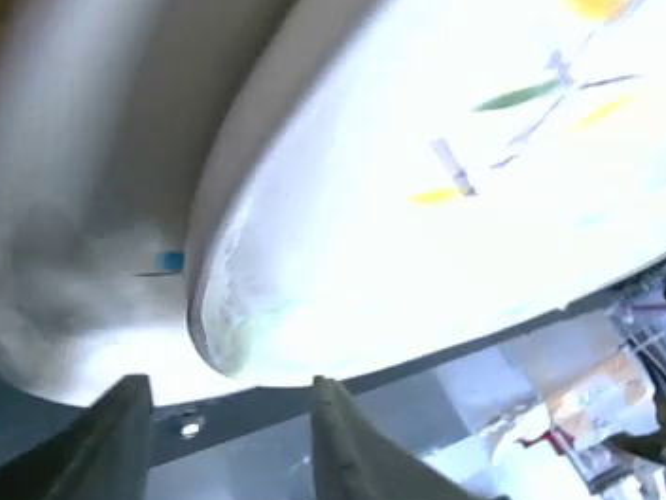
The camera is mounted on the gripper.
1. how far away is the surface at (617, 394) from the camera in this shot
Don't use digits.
Ninety-six centimetres
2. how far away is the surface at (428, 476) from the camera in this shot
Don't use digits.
Nine centimetres
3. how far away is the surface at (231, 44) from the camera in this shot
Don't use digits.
Eight centimetres
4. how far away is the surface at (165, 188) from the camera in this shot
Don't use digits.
Eleven centimetres
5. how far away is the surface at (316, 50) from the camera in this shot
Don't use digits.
Seven centimetres
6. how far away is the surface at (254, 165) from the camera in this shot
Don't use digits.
Eight centimetres
